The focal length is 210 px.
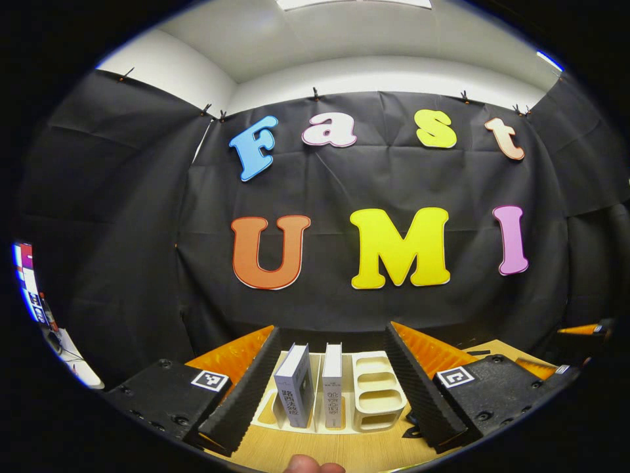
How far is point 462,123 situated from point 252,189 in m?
0.98

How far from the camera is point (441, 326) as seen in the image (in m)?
0.52

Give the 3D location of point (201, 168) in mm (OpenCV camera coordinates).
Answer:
(-508, -339, 780)

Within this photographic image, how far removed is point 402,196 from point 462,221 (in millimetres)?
239

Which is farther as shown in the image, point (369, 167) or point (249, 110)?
point (249, 110)

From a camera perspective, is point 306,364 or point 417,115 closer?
point 306,364

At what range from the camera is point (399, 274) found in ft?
1.91

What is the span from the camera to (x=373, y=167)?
69.2 cm

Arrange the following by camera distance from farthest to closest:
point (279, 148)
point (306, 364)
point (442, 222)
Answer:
point (279, 148) > point (442, 222) > point (306, 364)

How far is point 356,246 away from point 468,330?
1.751ft

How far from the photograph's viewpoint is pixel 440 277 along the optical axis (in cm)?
55.5

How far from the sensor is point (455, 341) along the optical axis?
1.665 ft

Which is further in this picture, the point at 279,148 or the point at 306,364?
the point at 279,148

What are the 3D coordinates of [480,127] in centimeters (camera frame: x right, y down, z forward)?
(74.0, -58.5, 59.3)

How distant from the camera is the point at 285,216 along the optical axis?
70.3 centimetres

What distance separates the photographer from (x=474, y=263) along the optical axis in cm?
54.4

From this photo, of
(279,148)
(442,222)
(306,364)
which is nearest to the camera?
(306,364)

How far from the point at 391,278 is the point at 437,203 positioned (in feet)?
1.09

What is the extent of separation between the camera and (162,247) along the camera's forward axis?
63.4 cm

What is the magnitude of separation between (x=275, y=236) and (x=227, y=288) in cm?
27.2

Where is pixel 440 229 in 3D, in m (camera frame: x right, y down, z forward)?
(0.406, -0.027, 0.586)

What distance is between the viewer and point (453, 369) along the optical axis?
59mm

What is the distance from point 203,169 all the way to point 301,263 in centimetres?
63.4
